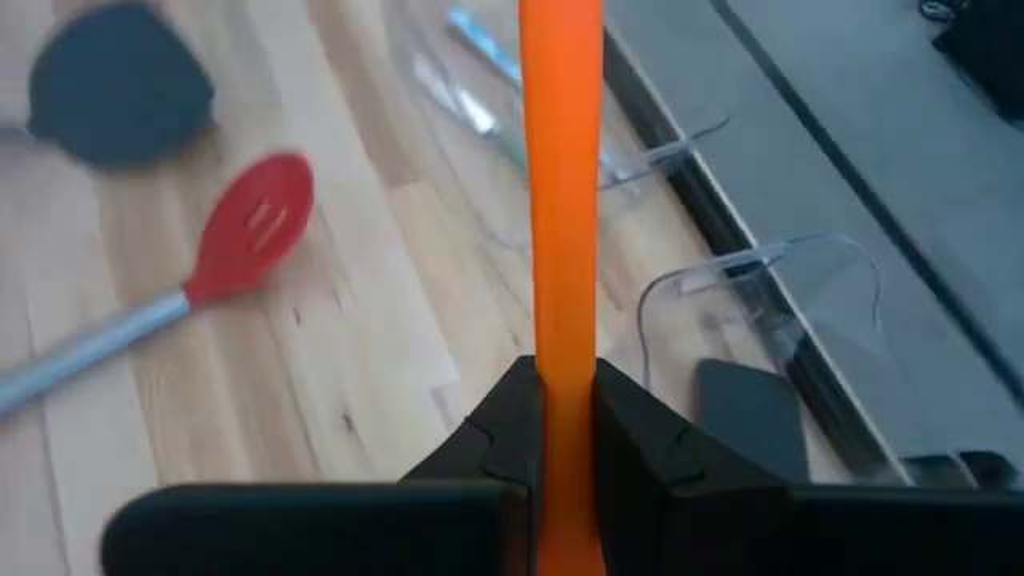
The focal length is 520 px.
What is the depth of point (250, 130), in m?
0.379
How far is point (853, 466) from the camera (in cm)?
36.6
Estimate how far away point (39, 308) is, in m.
0.303
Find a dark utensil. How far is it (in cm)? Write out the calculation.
Position in the image: (752, 416)
Opposite edges: (693, 377), (805, 440)
Size in the image = sqrt((805 - 693)^2 + (440 - 377)^2) = 129 px
Real size ≈ 8.8 cm
Depth = focal length * real size / size in the image = 520 * 8.8 / 129 = 35.5 cm
